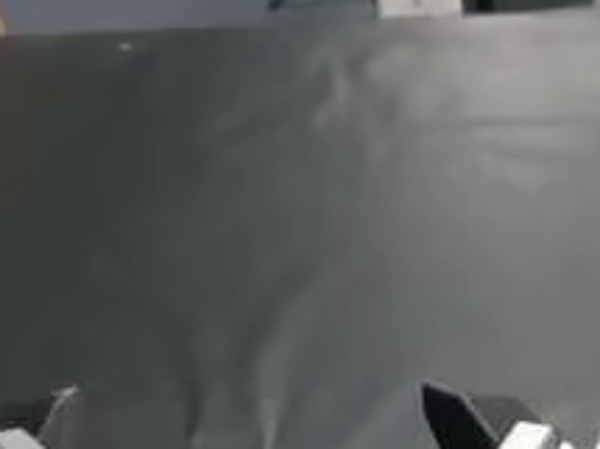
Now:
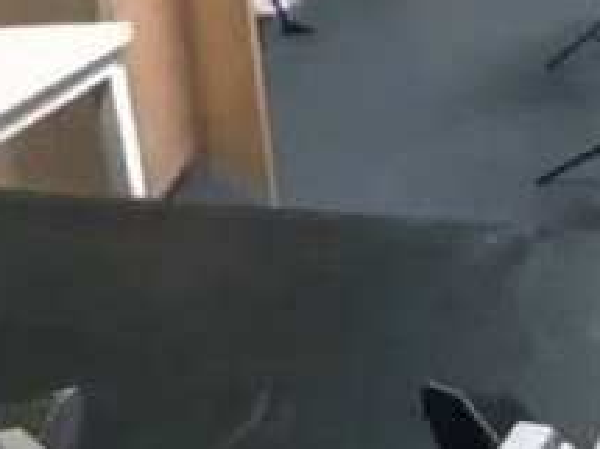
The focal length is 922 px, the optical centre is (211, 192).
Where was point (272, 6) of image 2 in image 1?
out of view
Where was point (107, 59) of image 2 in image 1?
out of view
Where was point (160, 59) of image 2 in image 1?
out of view
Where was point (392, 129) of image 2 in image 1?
out of view
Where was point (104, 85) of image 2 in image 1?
out of view
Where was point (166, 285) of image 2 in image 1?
out of view
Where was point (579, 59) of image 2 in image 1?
out of view
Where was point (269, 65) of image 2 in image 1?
out of view
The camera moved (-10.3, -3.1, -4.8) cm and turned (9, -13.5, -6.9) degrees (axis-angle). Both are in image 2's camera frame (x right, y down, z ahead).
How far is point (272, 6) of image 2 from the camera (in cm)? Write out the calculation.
In image 1: out of view, so can't triangulate
Estimated depth ≈ 450.8 cm
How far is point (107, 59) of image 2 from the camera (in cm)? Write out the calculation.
In image 1: out of view, so can't triangulate
Estimated depth ≈ 136.7 cm
